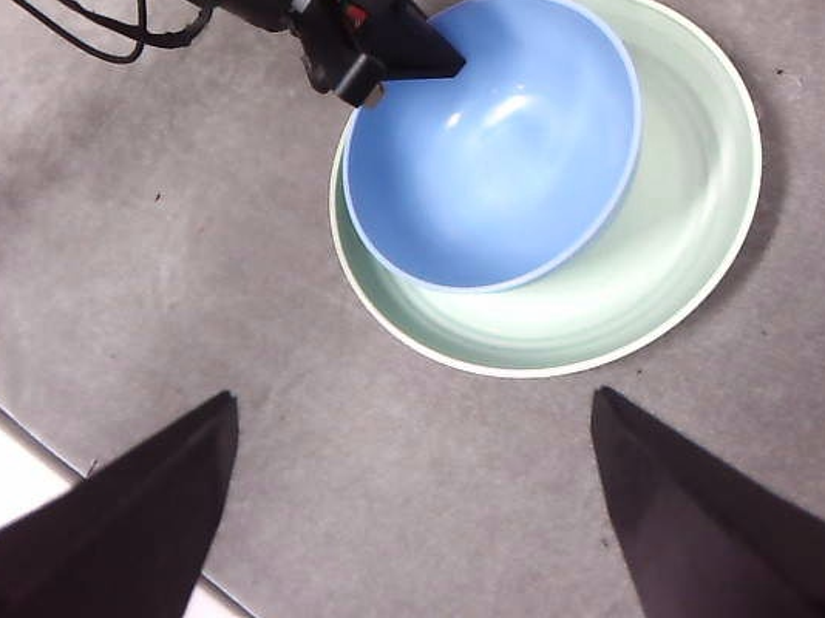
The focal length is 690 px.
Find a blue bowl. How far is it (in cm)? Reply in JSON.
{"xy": [482, 176], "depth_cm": 34.7}
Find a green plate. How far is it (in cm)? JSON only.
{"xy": [674, 238], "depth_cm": 31.6}
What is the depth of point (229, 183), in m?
0.417
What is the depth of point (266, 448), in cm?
35.1
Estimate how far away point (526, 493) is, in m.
0.305
